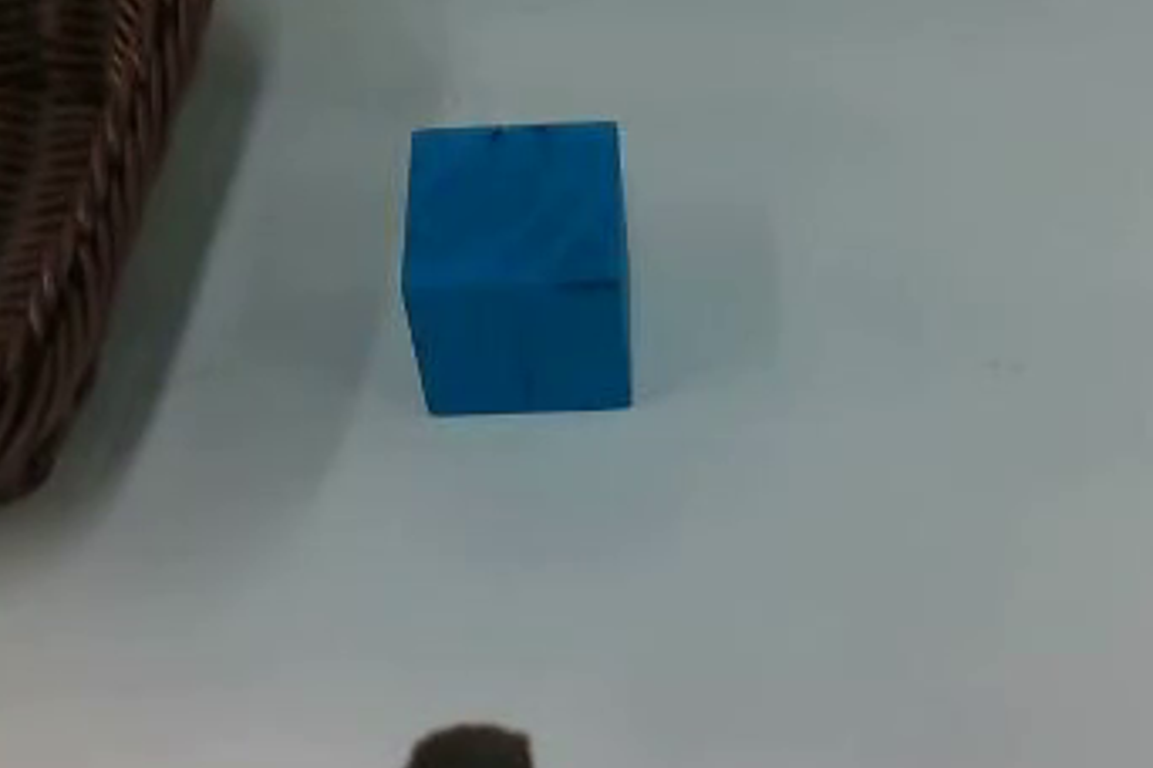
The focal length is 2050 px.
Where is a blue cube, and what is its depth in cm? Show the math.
Pixel: (517, 213)
Edge pixels: (510, 129), (519, 408)
Size in pixels = sqrt((519 - 510)**2 + (408 - 129)**2) = 279 px
True size ~ 6.6 cm
Depth = focal length * true size / size in pixels = 2050 * 6.6 / 279 = 48.5 cm
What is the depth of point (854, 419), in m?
0.480
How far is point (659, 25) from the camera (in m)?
0.570
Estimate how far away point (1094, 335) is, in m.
0.492
